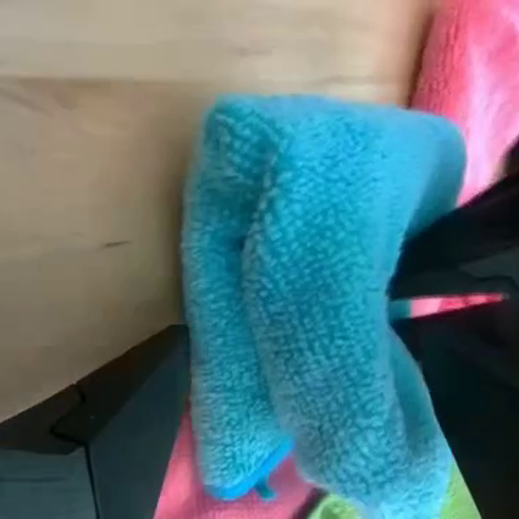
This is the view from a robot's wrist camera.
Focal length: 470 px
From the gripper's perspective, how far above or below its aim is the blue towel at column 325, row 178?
It's 3.9 cm up.
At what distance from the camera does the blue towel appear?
Close to 9.2 cm.
